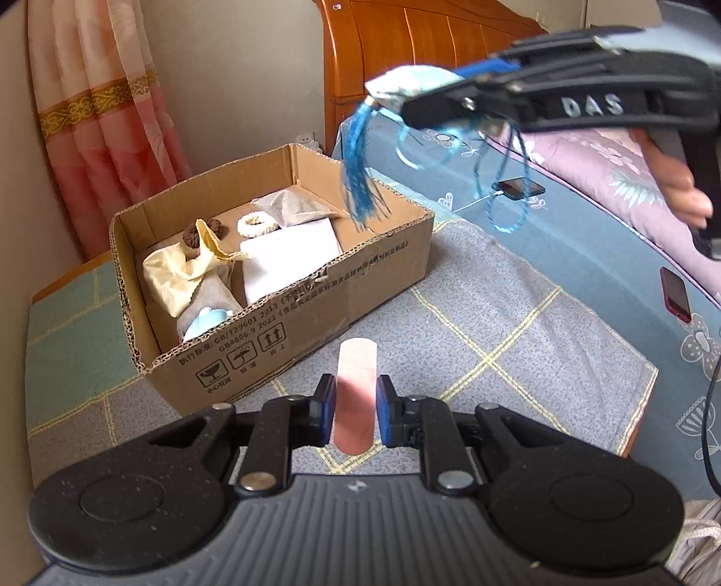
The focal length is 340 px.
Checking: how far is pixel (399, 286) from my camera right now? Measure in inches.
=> Depth: 11.9 inches.
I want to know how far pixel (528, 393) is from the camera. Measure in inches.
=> I'd say 9.7 inches.
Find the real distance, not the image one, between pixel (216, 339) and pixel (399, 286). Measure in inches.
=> roughly 6.8 inches
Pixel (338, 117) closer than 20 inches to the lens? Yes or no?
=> No
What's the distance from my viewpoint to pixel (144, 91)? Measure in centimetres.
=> I'd say 55.6 centimetres.
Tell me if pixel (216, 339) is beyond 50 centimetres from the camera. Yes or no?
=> No
